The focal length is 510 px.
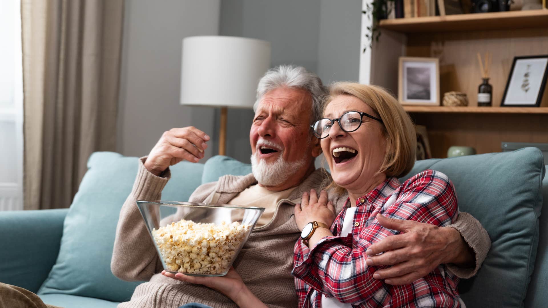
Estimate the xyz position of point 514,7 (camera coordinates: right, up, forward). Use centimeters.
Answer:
(114, 70, 244)

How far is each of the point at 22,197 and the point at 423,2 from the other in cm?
224

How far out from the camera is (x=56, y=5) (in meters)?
2.63

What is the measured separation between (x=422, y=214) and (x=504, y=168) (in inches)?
12.7

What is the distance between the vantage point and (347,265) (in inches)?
40.7

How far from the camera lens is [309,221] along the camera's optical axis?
1.27m

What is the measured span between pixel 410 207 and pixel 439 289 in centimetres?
17

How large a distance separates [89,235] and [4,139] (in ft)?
3.77

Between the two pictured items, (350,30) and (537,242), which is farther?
(350,30)

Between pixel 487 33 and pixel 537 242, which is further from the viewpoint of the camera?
pixel 487 33

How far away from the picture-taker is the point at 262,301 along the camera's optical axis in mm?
1331

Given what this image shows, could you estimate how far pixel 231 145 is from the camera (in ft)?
12.0

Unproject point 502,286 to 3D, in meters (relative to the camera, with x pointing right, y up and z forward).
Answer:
(0.51, -0.30, 1.15)

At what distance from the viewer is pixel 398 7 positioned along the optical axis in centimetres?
261

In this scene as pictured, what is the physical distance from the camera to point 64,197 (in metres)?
2.74

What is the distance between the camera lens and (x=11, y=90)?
8.59 feet

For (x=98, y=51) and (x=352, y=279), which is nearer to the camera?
(x=352, y=279)

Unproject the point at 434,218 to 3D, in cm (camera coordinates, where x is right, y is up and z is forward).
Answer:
(33, -13, 106)

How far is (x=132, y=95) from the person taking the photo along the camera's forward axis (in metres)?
3.21

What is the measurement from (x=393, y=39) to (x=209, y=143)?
1527 millimetres

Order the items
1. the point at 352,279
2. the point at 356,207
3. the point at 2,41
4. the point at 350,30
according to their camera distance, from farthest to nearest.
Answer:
the point at 350,30 > the point at 2,41 > the point at 356,207 > the point at 352,279

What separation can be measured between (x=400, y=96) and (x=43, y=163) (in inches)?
73.9

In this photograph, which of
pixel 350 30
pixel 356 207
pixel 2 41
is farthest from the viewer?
pixel 350 30
